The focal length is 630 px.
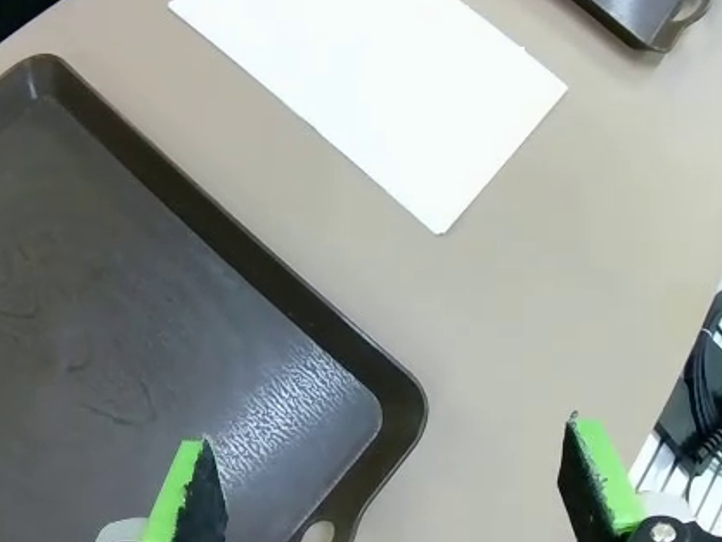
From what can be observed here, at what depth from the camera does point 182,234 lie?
0.413 m

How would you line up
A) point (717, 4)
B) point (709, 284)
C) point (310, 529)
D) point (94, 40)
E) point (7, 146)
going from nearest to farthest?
point (310, 529), point (7, 146), point (94, 40), point (709, 284), point (717, 4)

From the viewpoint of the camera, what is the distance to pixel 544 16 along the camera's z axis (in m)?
0.576

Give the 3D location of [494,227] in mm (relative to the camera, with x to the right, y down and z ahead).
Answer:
(103, -33, 476)

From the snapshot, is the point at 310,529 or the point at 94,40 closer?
the point at 310,529

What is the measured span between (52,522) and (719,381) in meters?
0.682

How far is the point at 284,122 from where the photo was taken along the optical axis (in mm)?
466

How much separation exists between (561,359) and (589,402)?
4.0 centimetres

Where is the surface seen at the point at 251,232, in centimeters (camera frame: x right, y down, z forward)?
(-7.6, -2.6, 43.0)

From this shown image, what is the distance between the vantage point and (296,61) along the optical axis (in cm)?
48.8

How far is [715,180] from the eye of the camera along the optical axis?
0.556 metres

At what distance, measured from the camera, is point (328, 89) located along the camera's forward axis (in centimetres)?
48.6

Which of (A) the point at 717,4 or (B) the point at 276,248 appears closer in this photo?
(B) the point at 276,248

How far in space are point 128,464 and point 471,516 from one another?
0.225m

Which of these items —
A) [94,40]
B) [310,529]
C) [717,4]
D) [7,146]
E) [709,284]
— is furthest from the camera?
[717,4]

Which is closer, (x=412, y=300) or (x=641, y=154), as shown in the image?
(x=412, y=300)

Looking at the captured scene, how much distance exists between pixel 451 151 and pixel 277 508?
0.979 feet

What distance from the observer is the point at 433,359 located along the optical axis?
1.407 feet

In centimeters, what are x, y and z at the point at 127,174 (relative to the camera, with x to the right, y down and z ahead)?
(-16.5, -6.8, 41.8)

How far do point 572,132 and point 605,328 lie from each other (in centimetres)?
18.0

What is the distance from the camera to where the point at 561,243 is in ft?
1.591

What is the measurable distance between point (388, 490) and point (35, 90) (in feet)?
1.261

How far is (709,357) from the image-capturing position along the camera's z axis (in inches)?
25.50
